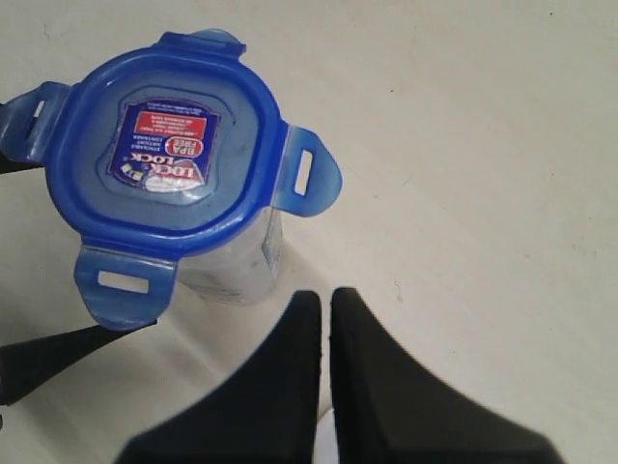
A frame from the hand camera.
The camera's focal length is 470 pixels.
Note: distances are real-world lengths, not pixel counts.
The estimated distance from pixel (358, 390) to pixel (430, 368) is 264 millimeters.
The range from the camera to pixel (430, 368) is 314 millimeters.
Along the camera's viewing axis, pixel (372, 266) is 337 millimeters out.
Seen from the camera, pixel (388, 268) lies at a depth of 337 millimeters.
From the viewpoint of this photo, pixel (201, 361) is 314 millimeters away.
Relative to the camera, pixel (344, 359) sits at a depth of 87 millimeters.
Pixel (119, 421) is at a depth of 301 millimeters.
